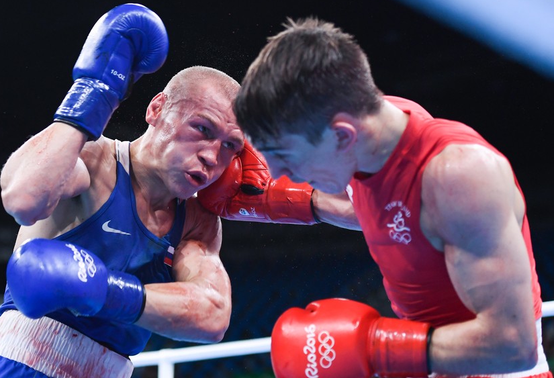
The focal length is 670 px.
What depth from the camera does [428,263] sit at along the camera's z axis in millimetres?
1632

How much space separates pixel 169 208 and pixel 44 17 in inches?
335

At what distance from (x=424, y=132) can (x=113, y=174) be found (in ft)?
3.54

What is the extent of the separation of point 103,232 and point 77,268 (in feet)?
1.22

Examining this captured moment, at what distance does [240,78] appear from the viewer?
4.11 meters

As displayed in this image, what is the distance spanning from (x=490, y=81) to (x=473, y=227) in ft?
33.7

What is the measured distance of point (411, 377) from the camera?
65.0 inches

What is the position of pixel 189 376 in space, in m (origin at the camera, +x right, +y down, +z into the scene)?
(-1.16, 2.47, 8.81)

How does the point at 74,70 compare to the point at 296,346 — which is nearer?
the point at 296,346

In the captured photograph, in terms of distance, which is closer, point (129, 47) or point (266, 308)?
point (129, 47)

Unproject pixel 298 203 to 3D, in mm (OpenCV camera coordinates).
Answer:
(77, 51, 2425)

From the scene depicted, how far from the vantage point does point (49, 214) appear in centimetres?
194

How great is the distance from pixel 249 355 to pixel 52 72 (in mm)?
5434

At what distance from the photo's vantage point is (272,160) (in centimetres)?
166

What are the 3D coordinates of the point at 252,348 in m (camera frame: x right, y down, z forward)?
(-0.11, 0.72, 3.03)

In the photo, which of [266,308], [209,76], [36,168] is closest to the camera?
[36,168]

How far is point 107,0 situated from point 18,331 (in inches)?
320

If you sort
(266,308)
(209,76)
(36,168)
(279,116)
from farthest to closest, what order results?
(266,308)
(209,76)
(36,168)
(279,116)

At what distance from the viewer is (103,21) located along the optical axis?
2.14m

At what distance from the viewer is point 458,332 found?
4.99ft

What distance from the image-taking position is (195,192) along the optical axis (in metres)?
2.28

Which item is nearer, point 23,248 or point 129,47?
point 23,248

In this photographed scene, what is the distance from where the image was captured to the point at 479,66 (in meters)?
11.2
